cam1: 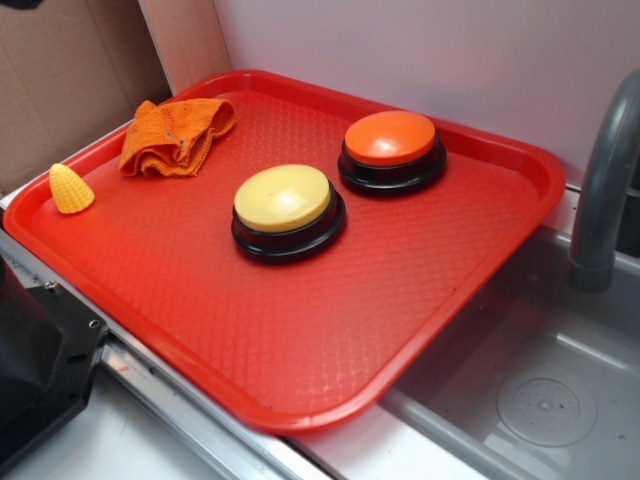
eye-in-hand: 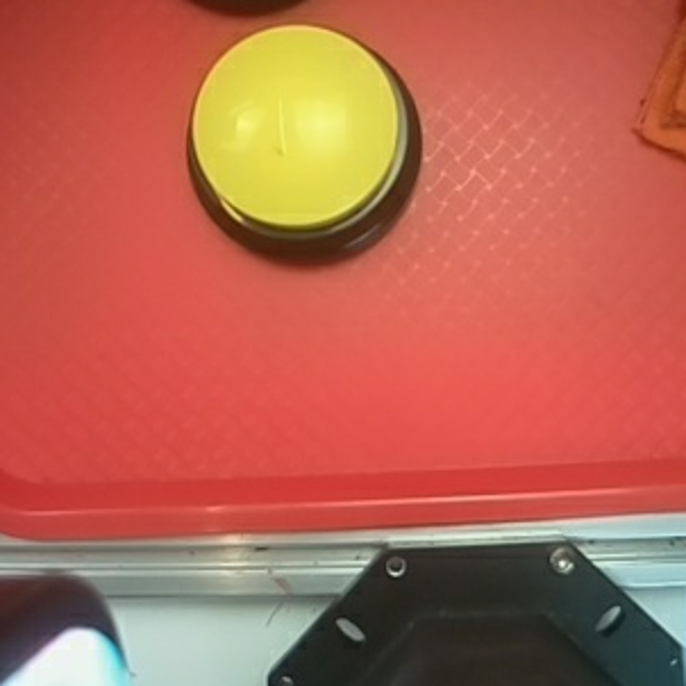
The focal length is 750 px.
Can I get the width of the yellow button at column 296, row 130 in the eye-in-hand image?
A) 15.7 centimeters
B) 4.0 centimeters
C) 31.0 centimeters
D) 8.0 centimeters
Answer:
D
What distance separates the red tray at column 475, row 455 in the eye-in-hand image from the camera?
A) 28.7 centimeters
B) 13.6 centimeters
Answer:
A
